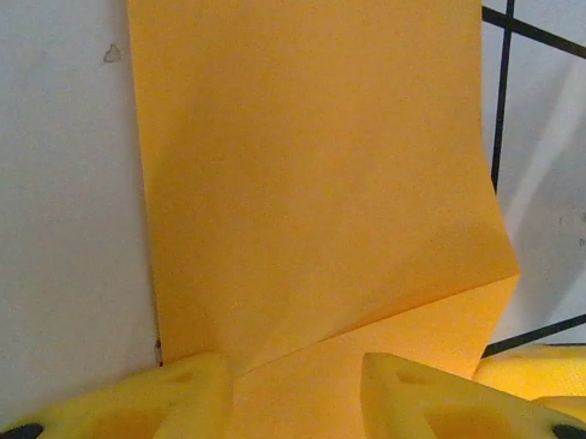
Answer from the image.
to reach the paper at (312, 140) the gripper should move how much each direction in its frame
Answer in inches.
The fingertips need to go 0.2in to the right, 1.5in up and 1.1in forward.

